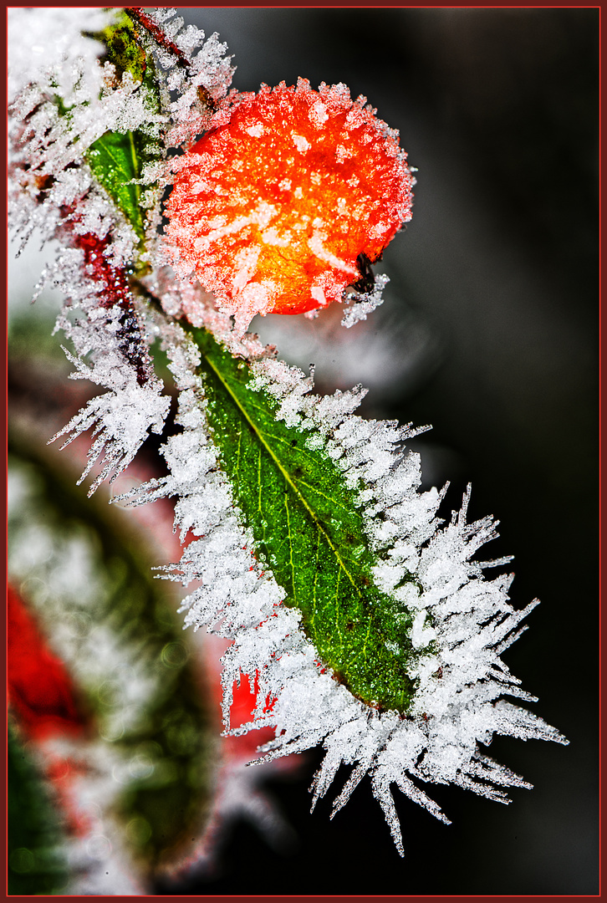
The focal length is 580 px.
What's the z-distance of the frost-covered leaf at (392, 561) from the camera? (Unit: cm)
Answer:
Approximately 2 cm
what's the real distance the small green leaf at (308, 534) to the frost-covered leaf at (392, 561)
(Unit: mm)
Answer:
Approximately 3 mm
